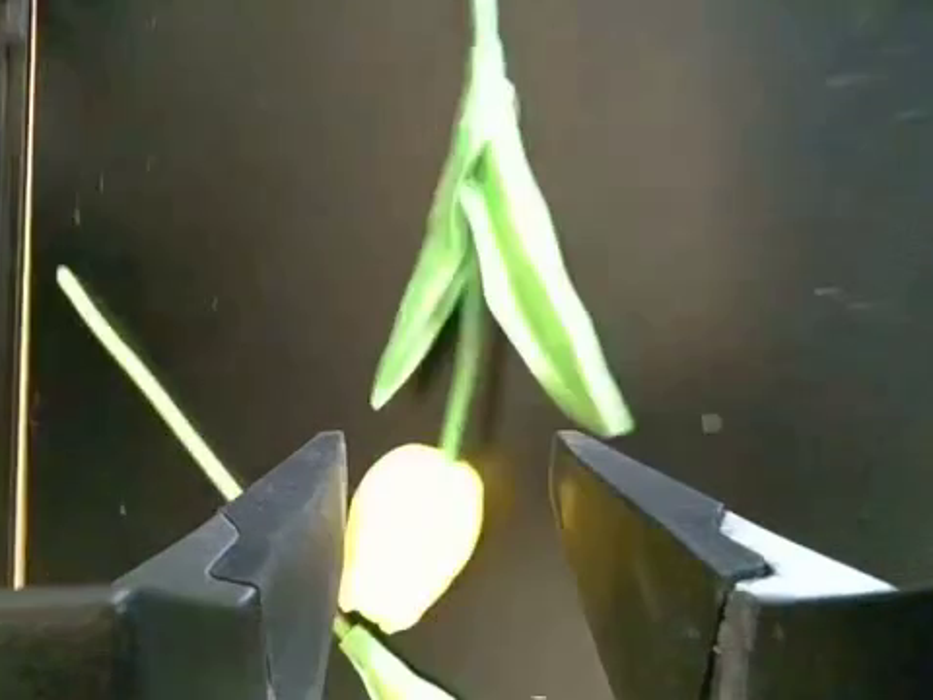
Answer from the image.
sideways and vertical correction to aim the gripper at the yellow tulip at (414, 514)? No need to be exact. 1 centimetre to the left, 5 centimetres down.
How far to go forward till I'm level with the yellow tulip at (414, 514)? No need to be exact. 6 centimetres.
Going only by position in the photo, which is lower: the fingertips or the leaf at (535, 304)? The fingertips are lower in the photo.
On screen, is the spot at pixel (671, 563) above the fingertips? No.
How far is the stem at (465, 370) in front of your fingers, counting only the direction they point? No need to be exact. 7 centimetres.
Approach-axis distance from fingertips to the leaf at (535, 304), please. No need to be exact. 7 centimetres.
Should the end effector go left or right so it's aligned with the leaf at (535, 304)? Right.
